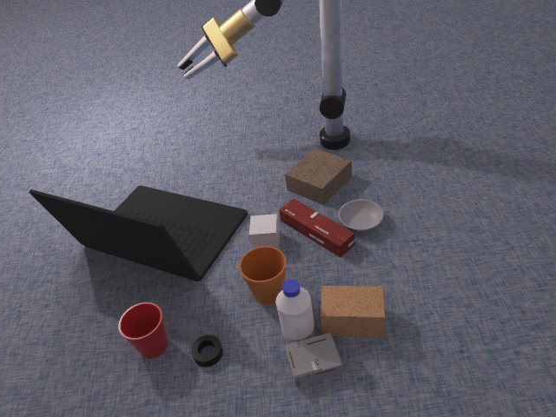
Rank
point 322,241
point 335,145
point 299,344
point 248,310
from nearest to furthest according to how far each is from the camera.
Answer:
1. point 299,344
2. point 248,310
3. point 322,241
4. point 335,145

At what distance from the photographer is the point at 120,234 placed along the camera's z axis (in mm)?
990

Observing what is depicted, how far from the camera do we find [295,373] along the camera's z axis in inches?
32.33

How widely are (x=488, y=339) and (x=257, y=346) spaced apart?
1.356ft

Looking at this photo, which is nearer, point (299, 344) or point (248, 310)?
point (299, 344)

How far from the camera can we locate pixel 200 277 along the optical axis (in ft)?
3.39

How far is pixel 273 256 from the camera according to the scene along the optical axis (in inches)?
38.44

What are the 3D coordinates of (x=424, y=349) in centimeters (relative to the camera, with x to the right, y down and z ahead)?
(25.8, 24.9, 85.7)

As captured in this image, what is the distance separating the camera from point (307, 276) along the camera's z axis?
101.3cm

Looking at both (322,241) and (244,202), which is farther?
(244,202)

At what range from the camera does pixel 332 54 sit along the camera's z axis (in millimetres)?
1161

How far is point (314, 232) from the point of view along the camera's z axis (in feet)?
3.48

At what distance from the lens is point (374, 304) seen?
2.837 ft

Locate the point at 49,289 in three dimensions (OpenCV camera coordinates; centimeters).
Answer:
(-50.9, 18.1, 107.7)

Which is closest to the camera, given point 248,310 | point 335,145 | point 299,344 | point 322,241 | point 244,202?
point 299,344

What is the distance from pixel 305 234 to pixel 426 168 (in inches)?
14.69

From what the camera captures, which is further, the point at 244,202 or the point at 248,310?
the point at 244,202

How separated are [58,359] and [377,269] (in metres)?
0.65

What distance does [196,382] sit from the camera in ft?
2.84

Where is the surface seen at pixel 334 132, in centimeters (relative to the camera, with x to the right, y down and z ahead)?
(15.1, -20.5, 130.9)

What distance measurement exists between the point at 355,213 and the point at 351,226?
0.142 ft

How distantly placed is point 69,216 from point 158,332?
34.0cm

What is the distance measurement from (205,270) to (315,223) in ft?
0.86
